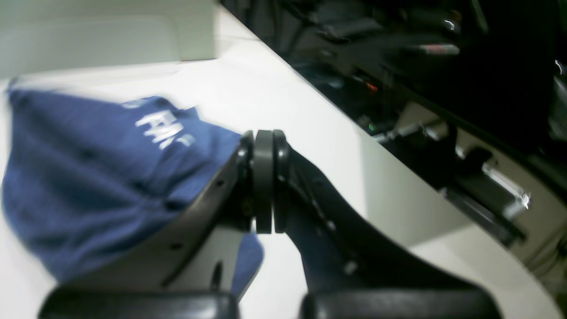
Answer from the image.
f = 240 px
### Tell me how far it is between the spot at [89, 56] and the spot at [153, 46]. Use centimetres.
12.3 cm

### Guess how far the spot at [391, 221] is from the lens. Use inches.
12.1 in

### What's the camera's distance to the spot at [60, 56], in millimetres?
463 mm

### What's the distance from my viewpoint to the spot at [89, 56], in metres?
0.480 m

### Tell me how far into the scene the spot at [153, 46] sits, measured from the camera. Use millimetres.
508 mm

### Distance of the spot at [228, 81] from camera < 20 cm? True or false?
false

